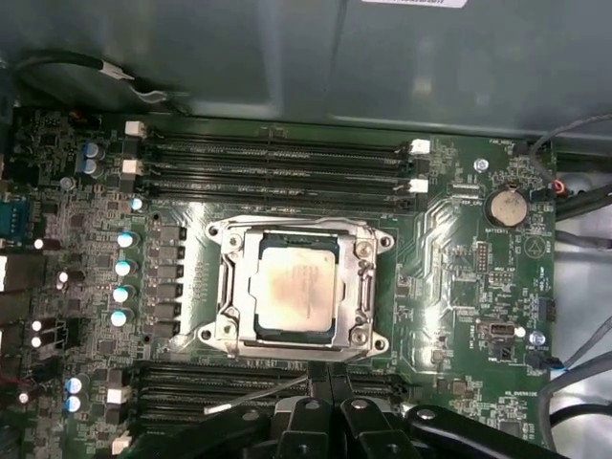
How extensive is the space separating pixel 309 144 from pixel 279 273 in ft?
0.234

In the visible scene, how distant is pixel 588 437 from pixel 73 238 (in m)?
0.314

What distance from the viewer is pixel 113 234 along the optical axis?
8.10 inches

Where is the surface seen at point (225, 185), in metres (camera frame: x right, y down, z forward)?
(-0.043, -0.026, 0.208)

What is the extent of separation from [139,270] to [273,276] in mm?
74

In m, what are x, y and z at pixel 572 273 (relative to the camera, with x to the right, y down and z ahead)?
(0.161, 0.024, 0.225)

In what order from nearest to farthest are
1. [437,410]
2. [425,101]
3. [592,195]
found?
[437,410]
[425,101]
[592,195]

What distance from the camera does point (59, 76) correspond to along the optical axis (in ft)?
0.553

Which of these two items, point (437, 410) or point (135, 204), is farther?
point (135, 204)

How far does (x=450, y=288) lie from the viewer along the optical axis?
209 millimetres

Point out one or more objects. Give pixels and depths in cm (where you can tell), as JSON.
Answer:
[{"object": "thin grey wire lever", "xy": [259, 394]}, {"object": "cpu cover", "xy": [363, 277], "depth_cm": 20.2}, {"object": "green motherboard", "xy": [459, 277], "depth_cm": 20.9}]

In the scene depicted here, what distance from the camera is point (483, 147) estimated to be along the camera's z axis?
0.698 feet

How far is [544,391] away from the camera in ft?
0.631

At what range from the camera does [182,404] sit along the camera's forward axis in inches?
7.87

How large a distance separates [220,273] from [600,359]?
18.4 centimetres

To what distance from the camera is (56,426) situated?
0.657ft

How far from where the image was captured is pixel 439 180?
0.211 metres

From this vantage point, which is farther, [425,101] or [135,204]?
[135,204]
